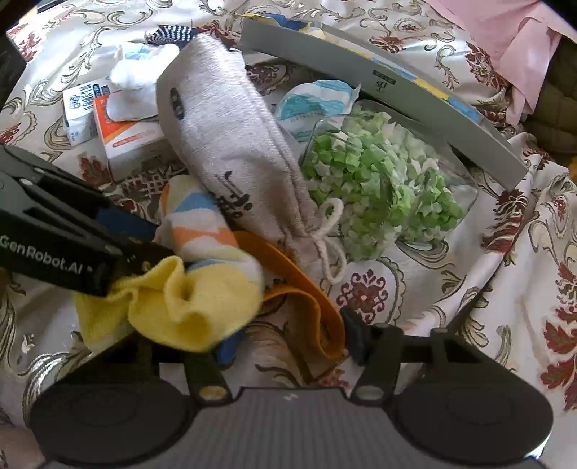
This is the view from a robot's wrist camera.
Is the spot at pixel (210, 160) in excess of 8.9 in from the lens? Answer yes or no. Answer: no
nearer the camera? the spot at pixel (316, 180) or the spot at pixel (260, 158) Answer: spot at pixel (260, 158)
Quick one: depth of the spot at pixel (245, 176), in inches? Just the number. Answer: 4.9
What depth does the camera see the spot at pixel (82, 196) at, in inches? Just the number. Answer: 5.1
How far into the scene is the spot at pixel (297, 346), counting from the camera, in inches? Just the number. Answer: 6.2
